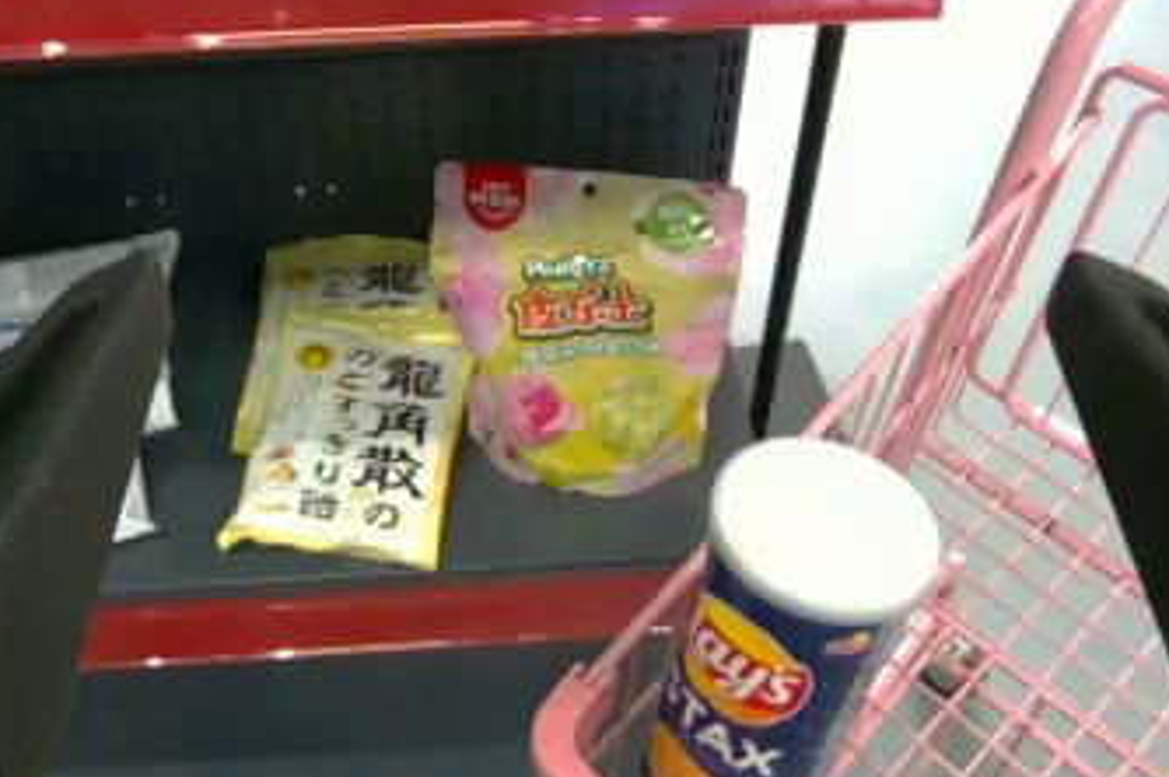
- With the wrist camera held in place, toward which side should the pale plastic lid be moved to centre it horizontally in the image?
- left
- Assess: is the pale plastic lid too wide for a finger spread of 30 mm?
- yes
